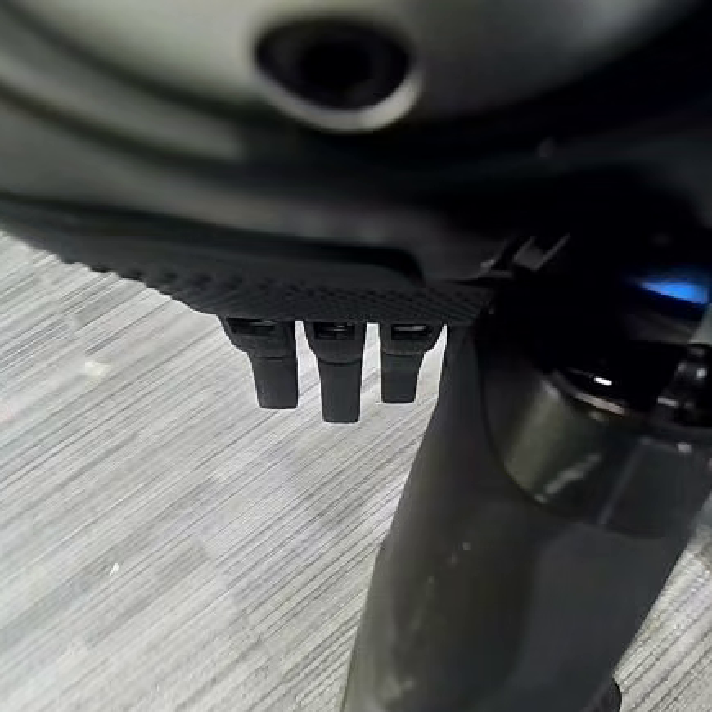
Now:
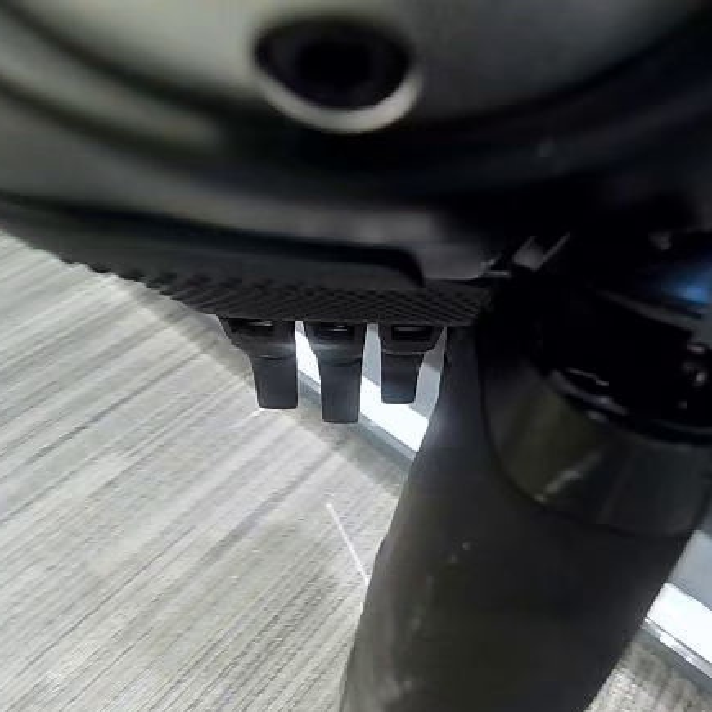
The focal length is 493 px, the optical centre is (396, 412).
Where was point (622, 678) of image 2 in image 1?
[693, 559]
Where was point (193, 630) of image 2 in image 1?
[322, 459]
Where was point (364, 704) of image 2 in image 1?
on the gripper
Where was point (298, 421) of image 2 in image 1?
hidden
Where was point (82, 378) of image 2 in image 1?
hidden
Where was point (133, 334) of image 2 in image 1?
hidden
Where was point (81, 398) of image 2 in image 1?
hidden
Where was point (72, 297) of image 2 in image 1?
hidden
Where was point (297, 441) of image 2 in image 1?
hidden
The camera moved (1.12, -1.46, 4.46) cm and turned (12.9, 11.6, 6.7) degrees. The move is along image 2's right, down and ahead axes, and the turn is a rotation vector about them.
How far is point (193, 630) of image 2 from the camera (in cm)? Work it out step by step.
Same point in image 1: (322, 459)
Lens distortion: small
Corrected for the turn = (322, 459) rotated by (-12.9, -11.6, -6.7) degrees = (222, 597)
Parallax in y = 597 − 630 = -33 px
Pixels from centre = 597 − 412 = 185 px
Depth = (focal length × move down − pixels from centre × move ahead) ÷ parallax = (493 × (-1.46) − 185 × 4.46) ÷ (-33) = (-719.78 − 825.1) ÷ (-33) = -1544.88 ÷ (-33) = 46.8 cm
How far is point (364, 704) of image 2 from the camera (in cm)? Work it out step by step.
Same point in image 1: it moves with the camera, so can't triangulate
Depth ≈ 7.2 cm
